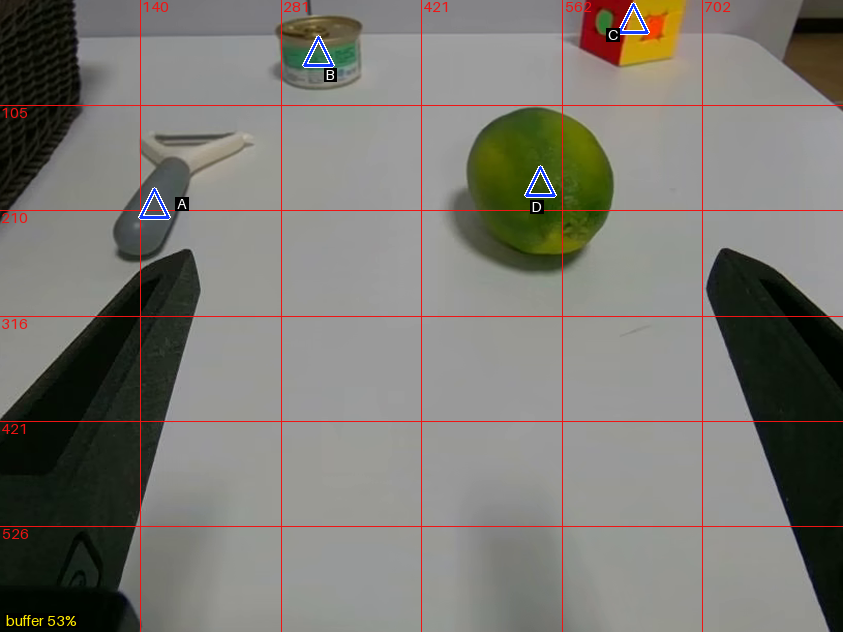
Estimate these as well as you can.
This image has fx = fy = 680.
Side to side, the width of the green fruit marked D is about 0.067m.
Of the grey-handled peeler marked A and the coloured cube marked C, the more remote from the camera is the coloured cube.
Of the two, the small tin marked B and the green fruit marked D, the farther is the small tin.
